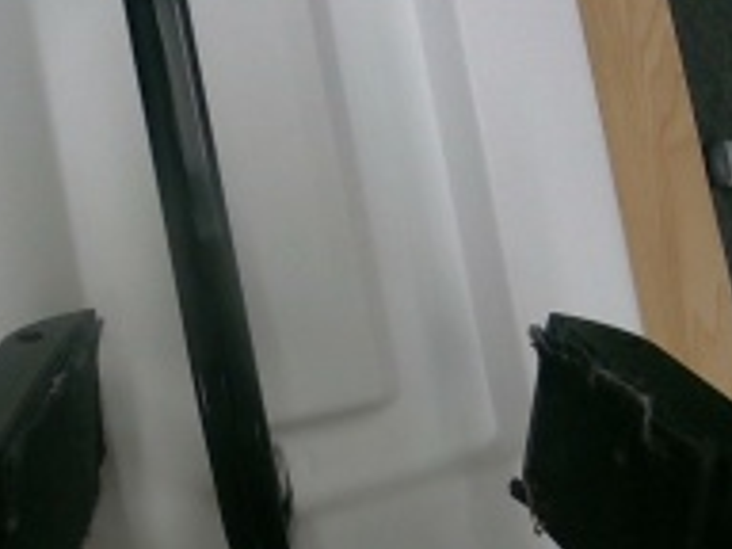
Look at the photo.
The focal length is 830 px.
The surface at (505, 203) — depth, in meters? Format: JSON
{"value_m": 0.172}
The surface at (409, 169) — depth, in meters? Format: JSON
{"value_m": 0.164}
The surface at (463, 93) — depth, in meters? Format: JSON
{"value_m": 0.170}
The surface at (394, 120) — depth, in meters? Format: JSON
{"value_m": 0.164}
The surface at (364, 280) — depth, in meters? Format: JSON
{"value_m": 0.153}
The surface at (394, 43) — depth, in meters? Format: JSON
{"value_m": 0.167}
